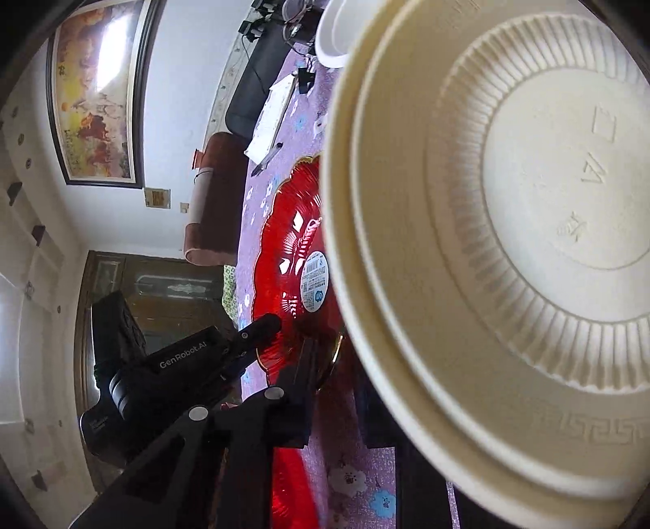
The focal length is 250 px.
The spot at pixel (216, 267) has a depth from the camera of 319 centimetres.
Measured point to point, the spot at pixel (458, 206) and the spot at pixel (307, 104) are 24 centimetres apart.
The spot at pixel (262, 99) and the cream bowl at pixel (508, 228) differ in depth, and the closer of them is the cream bowl at pixel (508, 228).
The offset in depth of the spot at pixel (307, 104) relative to the spot at pixel (434, 216) is 16 centimetres.
Along the camera's viewing axis, the spot at pixel (458, 206) is 7 centimetres out.
The distance separating the spot at pixel (176, 306) and the cream bowl at pixel (508, 228) is roughly 335 centimetres.
